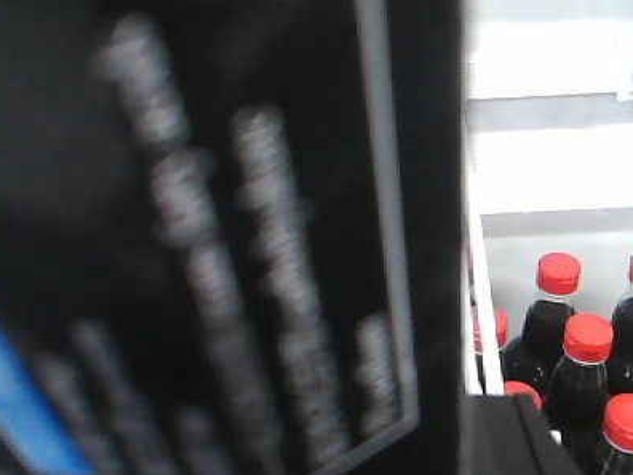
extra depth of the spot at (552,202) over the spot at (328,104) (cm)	55
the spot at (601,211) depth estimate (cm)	62
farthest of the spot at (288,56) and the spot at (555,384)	spot at (555,384)
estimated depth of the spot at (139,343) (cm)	5
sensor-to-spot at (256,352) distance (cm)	5
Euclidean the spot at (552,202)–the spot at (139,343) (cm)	57
